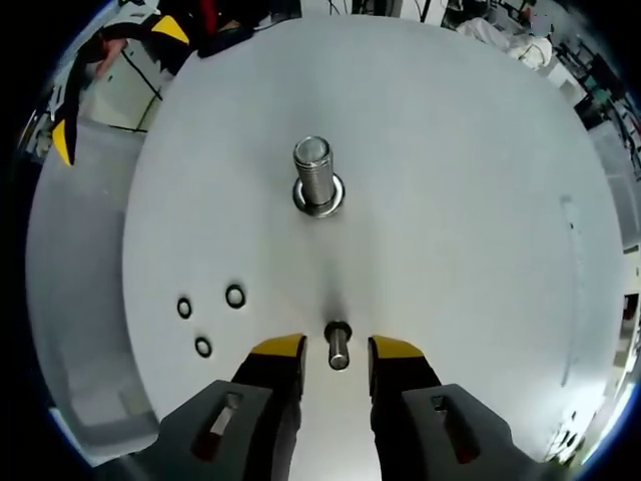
Taking the spot at [326, 408] as the reference, how far behind it is the spot at [337, 129] in depth? (in centimetres) Approximately 3.8 centimeters.
